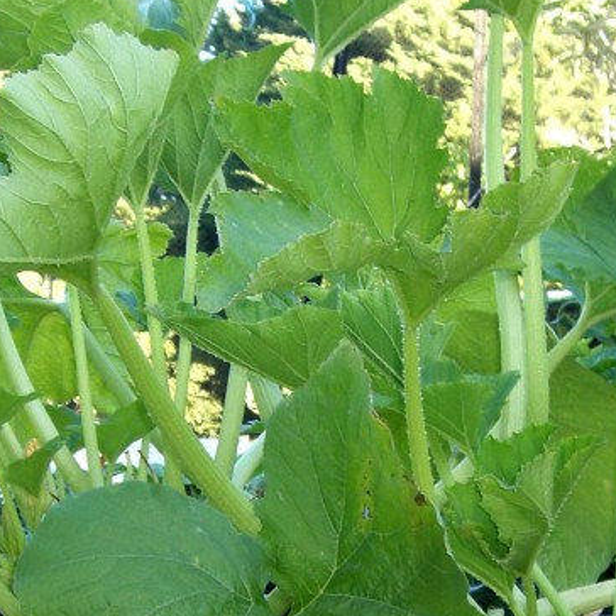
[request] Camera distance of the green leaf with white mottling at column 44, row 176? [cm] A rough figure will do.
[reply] Estimated at 132 cm.
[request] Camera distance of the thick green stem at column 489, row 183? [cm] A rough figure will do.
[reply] Estimated at 161 cm.
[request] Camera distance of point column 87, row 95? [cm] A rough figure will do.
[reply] Estimated at 130 cm.
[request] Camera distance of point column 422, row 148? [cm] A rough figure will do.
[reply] Estimated at 150 cm.
